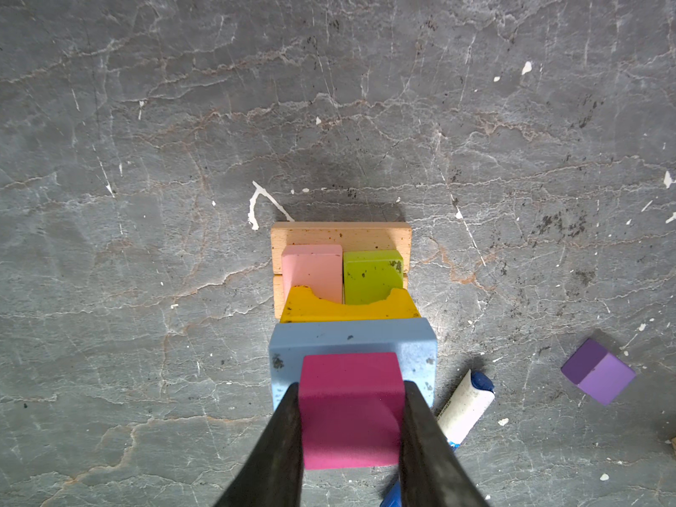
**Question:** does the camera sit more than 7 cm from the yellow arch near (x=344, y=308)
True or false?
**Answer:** True

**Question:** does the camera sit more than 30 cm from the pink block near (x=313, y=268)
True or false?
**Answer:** False

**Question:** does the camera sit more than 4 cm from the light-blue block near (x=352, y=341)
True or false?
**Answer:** True

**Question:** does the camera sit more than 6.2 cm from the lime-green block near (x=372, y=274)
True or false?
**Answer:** True

